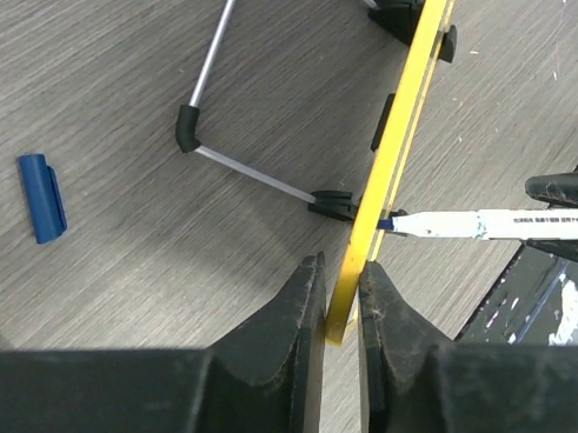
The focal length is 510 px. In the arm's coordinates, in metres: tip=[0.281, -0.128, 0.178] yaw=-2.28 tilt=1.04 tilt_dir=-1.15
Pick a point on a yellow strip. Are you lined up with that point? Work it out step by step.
Yellow strip: pixel (436, 15)
Spot straight below the gripper: (167, 243)
Error right in the image: about 0.021 m
Error up in the image: about 0.074 m
Image right, in the arm's axes = (cos(yaw), sin(yaw)) = (cos(-2.28), sin(-2.28)) = (-0.651, -0.759)
Image up, in the arm's axes = (-sin(yaw), cos(yaw)) = (0.759, -0.651)
Move = error right * image right + error up * image up = 0.021 * (-0.651, -0.759) + 0.074 * (0.759, -0.651) = (0.042, -0.064) m
New position = tip + move = (0.281, -0.128) + (0.042, -0.064) = (0.323, -0.192) m
Distance to move = sqrt(0.042^2 + (-0.064)^2) = 0.077 m
Lined up (within 0.02 m)? 0.077 >= 0.02, so no
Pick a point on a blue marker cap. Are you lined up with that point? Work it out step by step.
Blue marker cap: pixel (40, 186)
Spot straight below the gripper: (167, 243)
Error right in the image: about -0.063 m
Error up in the image: about 0.029 m
Image right, in the arm's axes = (cos(yaw), sin(yaw)) = (cos(-2.28), sin(-2.28)) = (-0.651, -0.759)
Image up, in the arm's axes = (-sin(yaw), cos(yaw)) = (0.759, -0.651)
Move = error right * image right + error up * image up = -0.063 * (-0.651, -0.759) + 0.029 * (0.759, -0.651) = (0.063, 0.029) m
New position = tip + move = (0.281, -0.128) + (0.063, 0.029) = (0.344, -0.099) m
Distance to move = sqrt(0.063^2 + 0.029^2) = 0.069 m
Lined up (within 0.02 m)? 0.069 >= 0.02, so no
